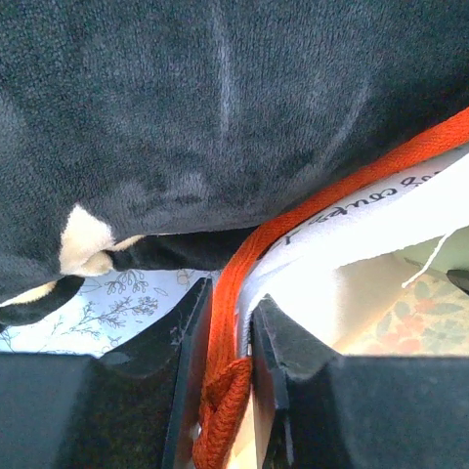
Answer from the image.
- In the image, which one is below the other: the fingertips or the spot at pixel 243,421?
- In the image, the spot at pixel 243,421 is below the fingertips.
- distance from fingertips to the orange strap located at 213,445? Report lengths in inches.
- I'd put it at 2.4 inches.
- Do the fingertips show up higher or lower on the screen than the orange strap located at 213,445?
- In the image, the fingertips appear higher than the orange strap located at 213,445.
